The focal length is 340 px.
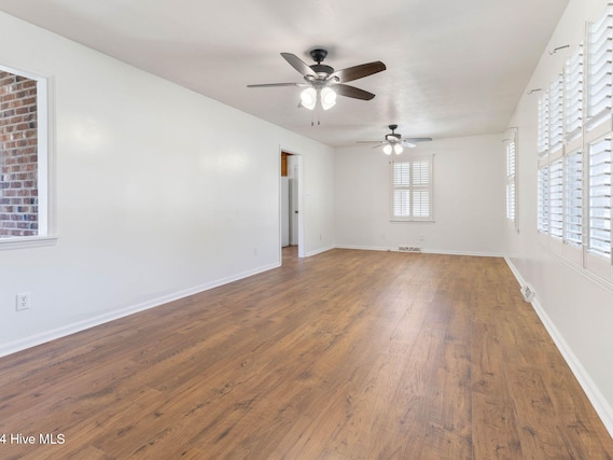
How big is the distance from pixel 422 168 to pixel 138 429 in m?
7.43

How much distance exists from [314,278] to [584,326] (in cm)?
356

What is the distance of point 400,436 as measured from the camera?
1661 mm

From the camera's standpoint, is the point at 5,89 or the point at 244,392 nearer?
the point at 244,392

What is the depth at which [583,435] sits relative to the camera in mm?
1637

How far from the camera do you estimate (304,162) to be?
23.7 ft

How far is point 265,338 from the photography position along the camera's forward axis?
291 cm

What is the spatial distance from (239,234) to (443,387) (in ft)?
12.4

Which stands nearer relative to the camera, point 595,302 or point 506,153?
point 595,302

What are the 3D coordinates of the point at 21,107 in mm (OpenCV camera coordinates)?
(-2483, -1068, 3025)

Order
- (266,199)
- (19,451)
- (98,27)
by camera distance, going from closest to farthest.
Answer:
(19,451) → (98,27) → (266,199)

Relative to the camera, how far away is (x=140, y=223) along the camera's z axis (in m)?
3.71

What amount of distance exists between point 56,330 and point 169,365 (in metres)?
1.29

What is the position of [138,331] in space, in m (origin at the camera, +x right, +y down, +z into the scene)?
(-1.51, 0.91, 3.10)

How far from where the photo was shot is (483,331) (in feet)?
9.86

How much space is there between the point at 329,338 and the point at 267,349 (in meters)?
0.53

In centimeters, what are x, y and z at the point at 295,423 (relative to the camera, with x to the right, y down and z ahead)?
(-6, 100, 177)

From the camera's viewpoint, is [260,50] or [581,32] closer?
[581,32]

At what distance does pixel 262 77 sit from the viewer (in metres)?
3.86

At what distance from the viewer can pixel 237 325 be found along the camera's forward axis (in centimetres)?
323

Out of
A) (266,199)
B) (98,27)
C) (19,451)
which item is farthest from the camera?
(266,199)

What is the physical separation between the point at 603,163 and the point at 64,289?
391cm

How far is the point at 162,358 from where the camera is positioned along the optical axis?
2.55 meters
